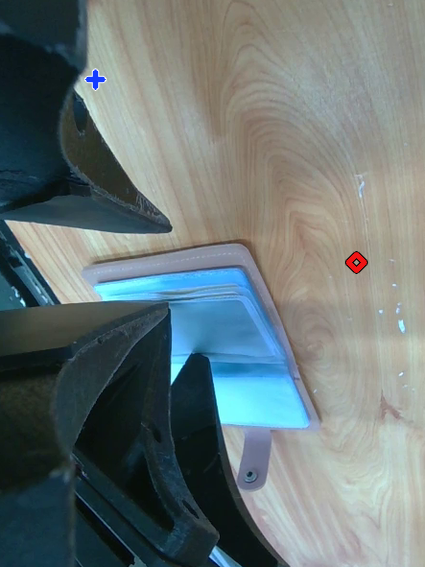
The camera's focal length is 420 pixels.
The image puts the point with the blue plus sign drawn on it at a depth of 16.3 centimetres.
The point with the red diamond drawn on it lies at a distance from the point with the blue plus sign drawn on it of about 13.5 centimetres.
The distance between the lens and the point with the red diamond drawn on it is 18.6 centimetres.
